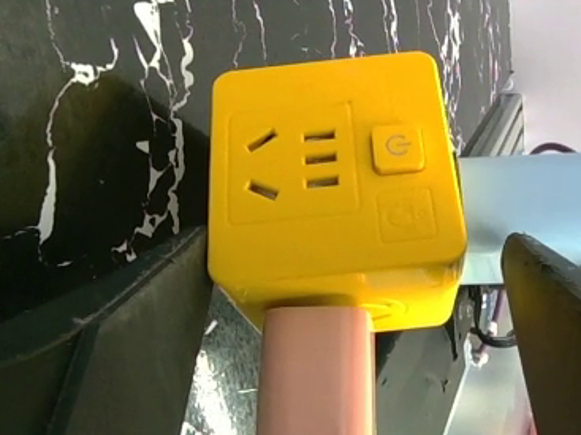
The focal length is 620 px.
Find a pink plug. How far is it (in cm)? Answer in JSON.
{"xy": [315, 407], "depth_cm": 13.5}
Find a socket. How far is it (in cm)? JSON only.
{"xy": [336, 192], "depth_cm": 14.3}
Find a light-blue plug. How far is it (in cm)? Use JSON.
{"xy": [548, 203], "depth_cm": 15.5}
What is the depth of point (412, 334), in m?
0.370
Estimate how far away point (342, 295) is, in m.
0.144
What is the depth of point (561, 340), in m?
0.112
